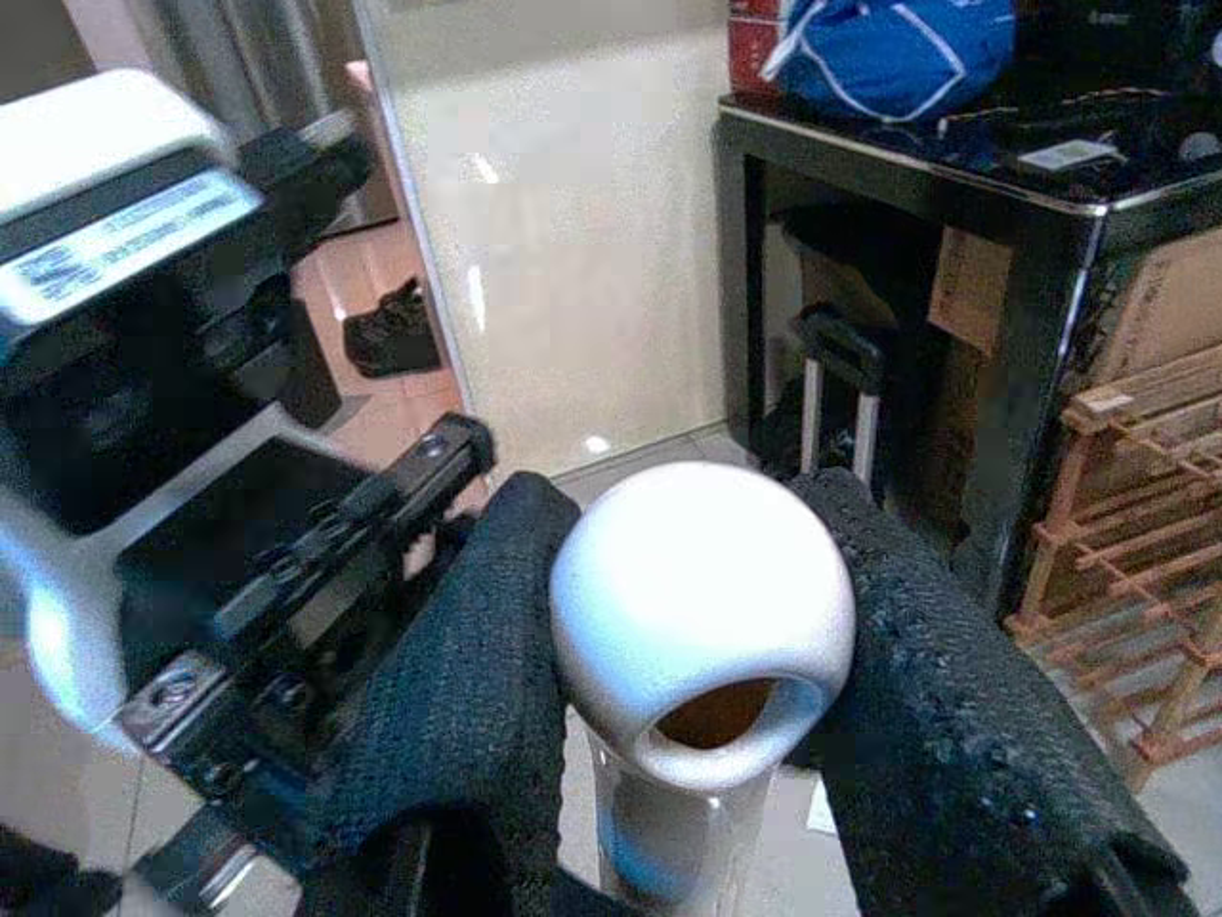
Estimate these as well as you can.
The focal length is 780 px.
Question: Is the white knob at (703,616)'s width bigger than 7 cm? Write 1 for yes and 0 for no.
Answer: 0

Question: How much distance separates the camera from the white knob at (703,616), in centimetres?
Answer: around 6.6 cm

